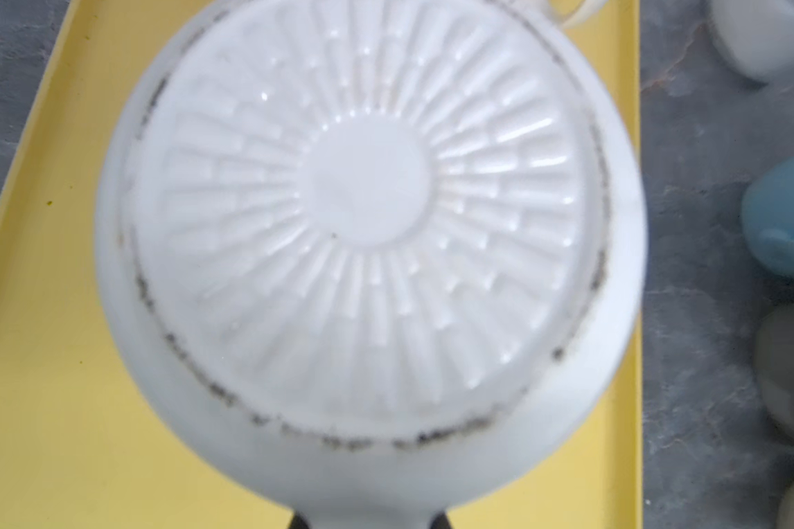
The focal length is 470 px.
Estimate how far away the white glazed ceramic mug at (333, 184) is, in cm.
7.0
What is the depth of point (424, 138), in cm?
7.5
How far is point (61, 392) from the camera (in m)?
0.159
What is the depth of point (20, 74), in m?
0.178
